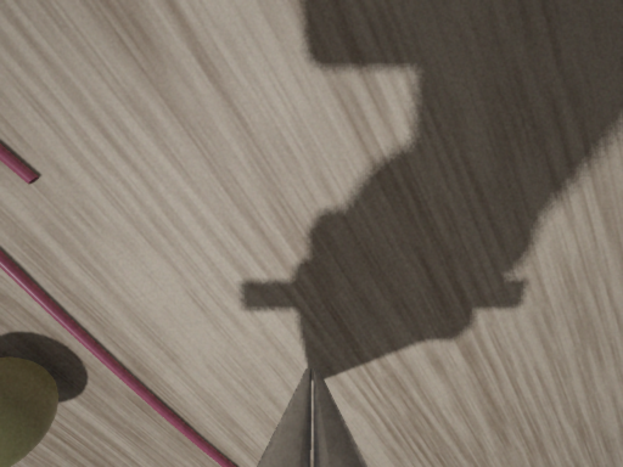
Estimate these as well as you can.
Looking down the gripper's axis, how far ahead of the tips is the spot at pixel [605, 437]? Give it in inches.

0.8in

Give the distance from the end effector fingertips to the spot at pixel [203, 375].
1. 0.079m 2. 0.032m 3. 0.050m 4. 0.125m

3

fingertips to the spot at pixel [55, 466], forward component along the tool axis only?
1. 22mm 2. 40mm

1

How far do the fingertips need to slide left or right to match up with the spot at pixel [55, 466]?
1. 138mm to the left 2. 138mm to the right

1

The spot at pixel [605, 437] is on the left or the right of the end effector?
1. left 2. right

2

